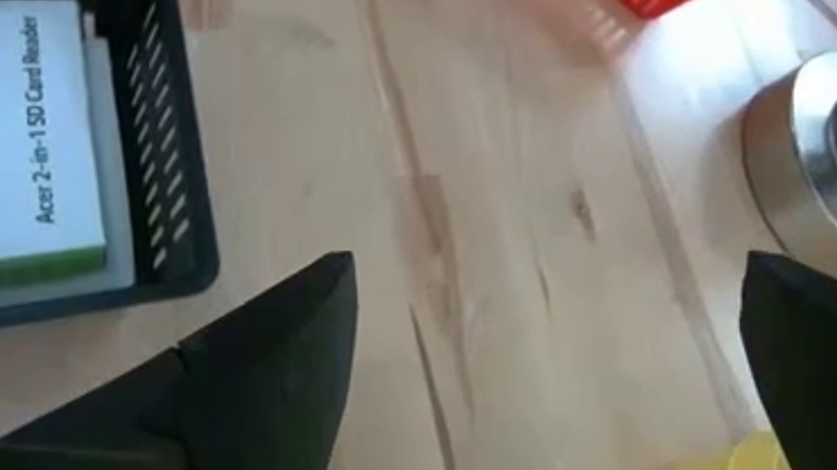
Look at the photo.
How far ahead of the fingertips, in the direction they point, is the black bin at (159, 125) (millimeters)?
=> Estimated 109 millimeters.
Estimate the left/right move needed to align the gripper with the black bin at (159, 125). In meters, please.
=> Should be 0.108 meters left.
